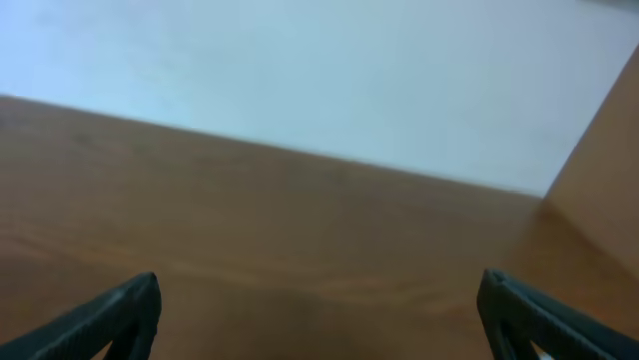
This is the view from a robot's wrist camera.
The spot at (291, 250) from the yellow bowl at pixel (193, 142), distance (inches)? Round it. I'd need a view that shows the yellow bowl, and this one doesn't.
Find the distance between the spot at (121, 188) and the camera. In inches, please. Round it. 16 inches, roughly.
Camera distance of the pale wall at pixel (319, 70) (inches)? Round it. 21 inches or so.
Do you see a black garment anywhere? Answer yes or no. No.
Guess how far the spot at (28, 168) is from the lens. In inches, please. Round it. The spot at (28, 168) sits about 16 inches away.
